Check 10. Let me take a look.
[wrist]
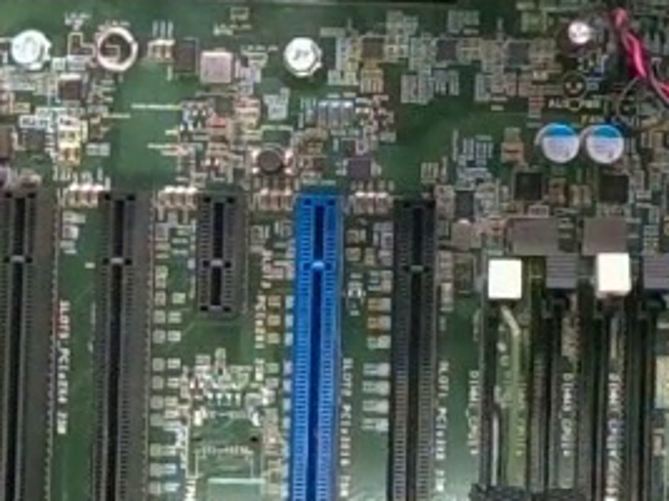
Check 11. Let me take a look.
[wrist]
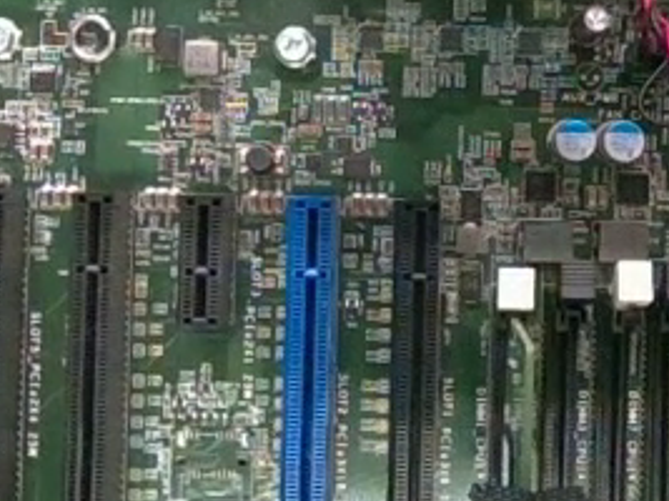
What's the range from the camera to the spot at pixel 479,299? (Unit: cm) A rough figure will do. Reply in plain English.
20 cm from the camera.

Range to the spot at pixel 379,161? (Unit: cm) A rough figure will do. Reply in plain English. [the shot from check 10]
Depth: 22 cm.

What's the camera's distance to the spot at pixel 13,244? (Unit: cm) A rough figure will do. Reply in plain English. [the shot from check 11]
Maybe 20 cm.

